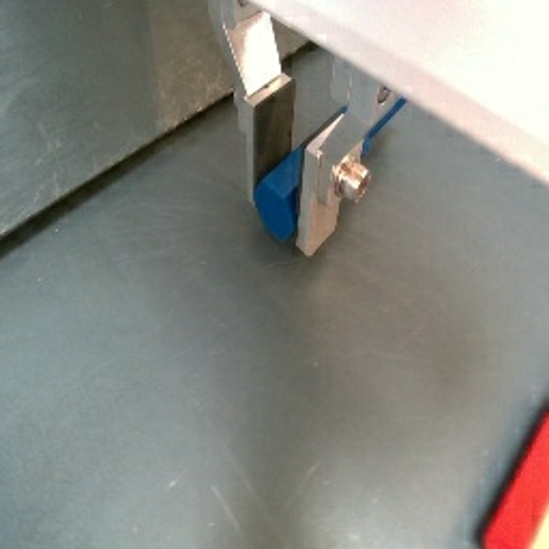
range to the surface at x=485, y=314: 0.142m
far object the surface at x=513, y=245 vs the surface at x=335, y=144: The surface at x=513, y=245
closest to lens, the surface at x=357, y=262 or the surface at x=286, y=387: The surface at x=286, y=387
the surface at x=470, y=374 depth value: 0.130m
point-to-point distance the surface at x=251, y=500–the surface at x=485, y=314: 0.112m
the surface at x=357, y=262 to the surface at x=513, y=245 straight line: 0.077m
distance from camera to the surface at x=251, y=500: 0.110m
